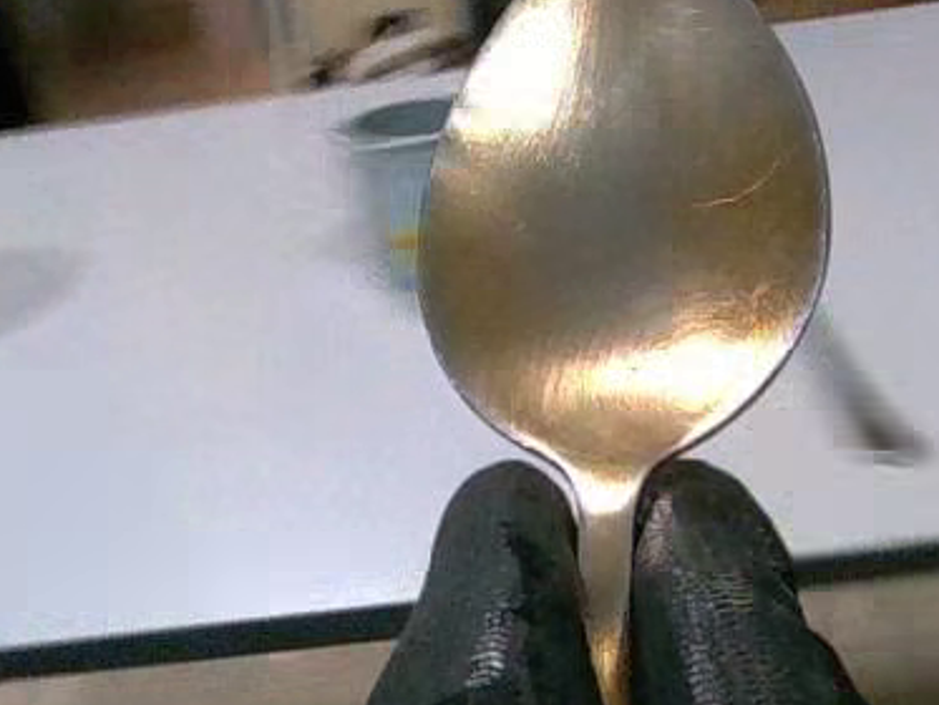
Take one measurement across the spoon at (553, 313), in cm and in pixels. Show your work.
Physical size: about 4.2 cm
Opposite edges: (419, 258), (756, 398)
Size in pixels = sqrt((756 - 419)^2 + (398 - 258)^2) = 365 px
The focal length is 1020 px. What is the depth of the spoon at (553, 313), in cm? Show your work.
Depth = focal length * physical size / size in pixels = 1020 * 4.2 / 365 = 11.7 cm
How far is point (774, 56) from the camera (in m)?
0.118
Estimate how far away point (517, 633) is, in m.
0.069
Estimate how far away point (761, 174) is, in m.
0.115
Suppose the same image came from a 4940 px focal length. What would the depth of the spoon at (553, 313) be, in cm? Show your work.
Depth = focal length * physical size / size in pixels = 4940 * 4.2 / 365 = 56.8 cm
